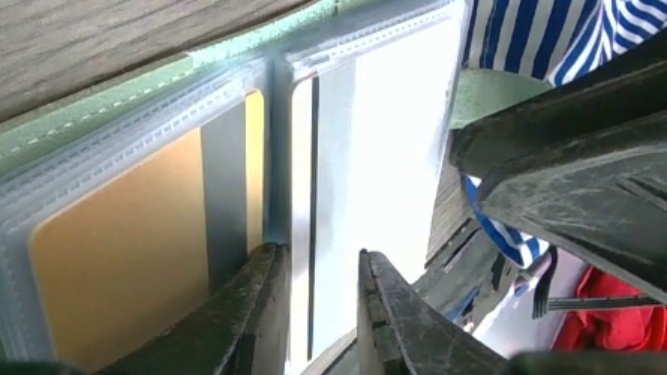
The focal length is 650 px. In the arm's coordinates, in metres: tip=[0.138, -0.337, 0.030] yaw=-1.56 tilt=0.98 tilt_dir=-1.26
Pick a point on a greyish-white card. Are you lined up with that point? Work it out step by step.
Greyish-white card: pixel (391, 147)
Where the gripper would land if it went straight down: (303, 251)
Error right in the picture ≈ 0.036 m
Error up in the picture ≈ 0.011 m
Picture right, in the arm's axes = (cos(yaw), sin(yaw)) = (cos(-1.56), sin(-1.56)) = (0.011, -1.000)
Picture up, in the arm's axes = (-sin(yaw), cos(yaw)) = (1.000, 0.011)
Move = error right × picture right + error up × picture up = 0.036 × (0.011, -1.000) + 0.011 × (1.000, 0.011) = (0.011, -0.036) m
Target = tip + move = (0.138, -0.337) + (0.011, -0.036) = (0.149, -0.373) m
Length of the move = √(0.011² + (-0.036)²) = 0.038 m
Lined up (within 0.02 m)? 0.038 ≥ 0.02, so no
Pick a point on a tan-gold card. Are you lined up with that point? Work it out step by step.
Tan-gold card: pixel (122, 267)
Where the gripper would land if it went straight down: (303, 251)
Error right in the picture ≈ -0.046 m
Error up in the picture ≈ 0.029 m (measured in the arm's xy plane; from this camera angle, the point appears below the landing spot)
Picture right, in the arm's axes = (cos(yaw), sin(yaw)) = (cos(-1.56), sin(-1.56)) = (0.011, -1.000)
Picture up, in the arm's axes = (-sin(yaw), cos(yaw)) = (1.000, 0.011)
Move = error right × picture right + error up × picture up = -0.046 × (0.011, -1.000) + 0.029 × (1.000, 0.011) = (0.028, 0.046) m
Target = tip + move = (0.138, -0.337) + (0.028, 0.046) = (0.166, -0.291) m
Length of the move = √(0.028² + 0.046²) = 0.054 m
Lined up (within 0.02 m)? 0.054 ≥ 0.02, so no
